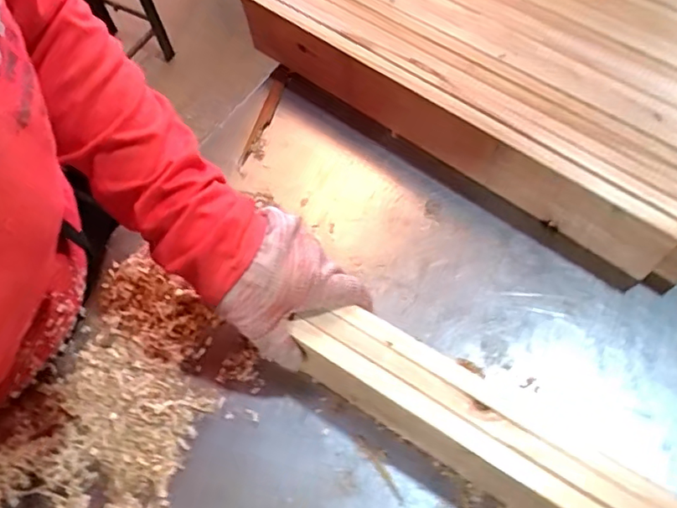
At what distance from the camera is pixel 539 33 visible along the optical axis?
52.7cm

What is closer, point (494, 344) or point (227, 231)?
point (227, 231)

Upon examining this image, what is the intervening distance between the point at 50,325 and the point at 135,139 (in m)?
0.182

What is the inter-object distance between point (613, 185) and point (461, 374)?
0.208 meters

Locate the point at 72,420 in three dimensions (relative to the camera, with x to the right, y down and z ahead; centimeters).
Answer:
(-21.4, 13.4, 45.5)

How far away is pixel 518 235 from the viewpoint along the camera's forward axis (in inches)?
20.24

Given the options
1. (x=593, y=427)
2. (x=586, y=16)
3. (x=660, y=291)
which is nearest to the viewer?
(x=593, y=427)

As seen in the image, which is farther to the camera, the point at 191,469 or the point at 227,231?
the point at 191,469

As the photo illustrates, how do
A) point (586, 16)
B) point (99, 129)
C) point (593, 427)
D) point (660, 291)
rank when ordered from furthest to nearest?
point (586, 16) > point (660, 291) > point (593, 427) > point (99, 129)

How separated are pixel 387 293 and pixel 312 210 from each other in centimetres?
11.5

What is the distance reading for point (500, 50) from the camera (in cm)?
51.3

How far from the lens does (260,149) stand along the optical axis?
0.583 meters

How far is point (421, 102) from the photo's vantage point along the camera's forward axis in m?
0.511

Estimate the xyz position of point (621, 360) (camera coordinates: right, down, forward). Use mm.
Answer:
(234, 89, 448)

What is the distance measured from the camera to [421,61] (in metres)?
0.520

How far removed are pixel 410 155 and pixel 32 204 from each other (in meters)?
0.401

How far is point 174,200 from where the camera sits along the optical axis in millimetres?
359

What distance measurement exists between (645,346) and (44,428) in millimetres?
494

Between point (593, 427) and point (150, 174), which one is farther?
point (593, 427)

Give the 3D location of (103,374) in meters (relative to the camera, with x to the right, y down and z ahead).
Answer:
(-0.197, 0.101, 0.473)

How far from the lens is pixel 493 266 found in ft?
1.633

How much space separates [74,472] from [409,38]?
48.0cm

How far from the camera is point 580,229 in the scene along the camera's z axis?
1.590 ft
